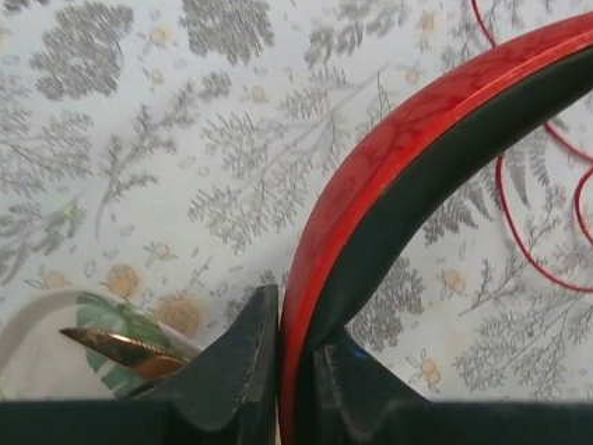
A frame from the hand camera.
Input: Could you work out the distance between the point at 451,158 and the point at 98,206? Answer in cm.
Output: 27.1cm.
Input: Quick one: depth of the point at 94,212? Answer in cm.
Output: 33.0cm.
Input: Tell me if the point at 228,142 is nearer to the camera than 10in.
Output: No.
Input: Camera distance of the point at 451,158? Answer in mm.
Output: 104mm.
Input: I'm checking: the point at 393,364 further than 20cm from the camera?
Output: Yes.
